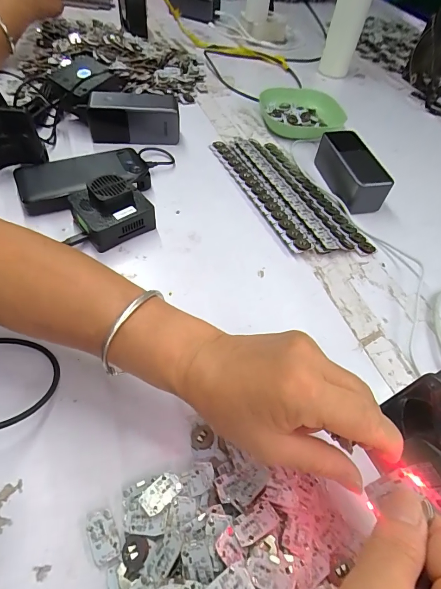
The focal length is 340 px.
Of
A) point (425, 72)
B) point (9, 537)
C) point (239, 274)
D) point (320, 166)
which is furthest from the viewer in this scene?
point (425, 72)

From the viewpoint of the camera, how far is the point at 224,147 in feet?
1.781

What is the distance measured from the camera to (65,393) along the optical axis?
0.293 m

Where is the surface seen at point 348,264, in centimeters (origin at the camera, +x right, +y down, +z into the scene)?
(15.7, -3.7, 41.8)

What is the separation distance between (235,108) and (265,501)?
0.634 metres

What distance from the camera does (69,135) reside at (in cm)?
51.9

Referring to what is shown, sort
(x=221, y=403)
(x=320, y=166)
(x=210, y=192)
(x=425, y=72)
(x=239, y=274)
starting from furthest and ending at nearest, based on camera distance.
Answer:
(x=425, y=72)
(x=320, y=166)
(x=210, y=192)
(x=239, y=274)
(x=221, y=403)

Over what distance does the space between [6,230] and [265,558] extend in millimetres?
276

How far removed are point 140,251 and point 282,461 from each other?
0.922 feet

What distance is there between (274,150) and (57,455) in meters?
0.511

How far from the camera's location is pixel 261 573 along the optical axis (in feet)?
0.670

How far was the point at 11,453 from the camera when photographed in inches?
10.31

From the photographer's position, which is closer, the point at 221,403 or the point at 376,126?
the point at 221,403

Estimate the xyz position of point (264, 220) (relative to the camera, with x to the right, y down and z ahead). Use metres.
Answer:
(0.058, -0.097, 0.445)

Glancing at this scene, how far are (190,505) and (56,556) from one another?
0.094 meters

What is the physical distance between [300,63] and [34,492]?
99.1 centimetres

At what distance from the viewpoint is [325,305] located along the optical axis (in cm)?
38.0

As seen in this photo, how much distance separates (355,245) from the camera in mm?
434

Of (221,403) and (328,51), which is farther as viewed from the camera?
(328,51)

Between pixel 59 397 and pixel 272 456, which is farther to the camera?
pixel 59 397

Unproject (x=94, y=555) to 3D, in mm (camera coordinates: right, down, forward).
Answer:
(-85, 176, 229)

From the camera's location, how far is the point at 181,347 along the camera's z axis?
8.53 inches

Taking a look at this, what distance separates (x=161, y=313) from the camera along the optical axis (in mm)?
230
